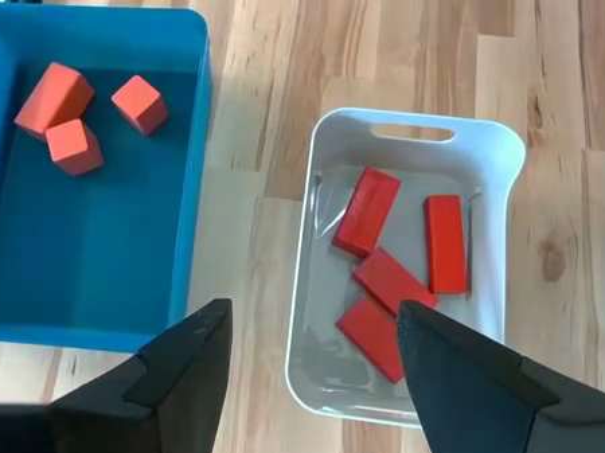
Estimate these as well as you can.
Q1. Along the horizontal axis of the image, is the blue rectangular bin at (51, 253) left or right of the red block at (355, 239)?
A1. Left

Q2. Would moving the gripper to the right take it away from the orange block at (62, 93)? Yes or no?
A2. Yes

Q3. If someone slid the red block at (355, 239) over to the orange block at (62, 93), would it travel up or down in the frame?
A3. Up

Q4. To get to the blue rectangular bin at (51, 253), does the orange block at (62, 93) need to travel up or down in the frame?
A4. Down

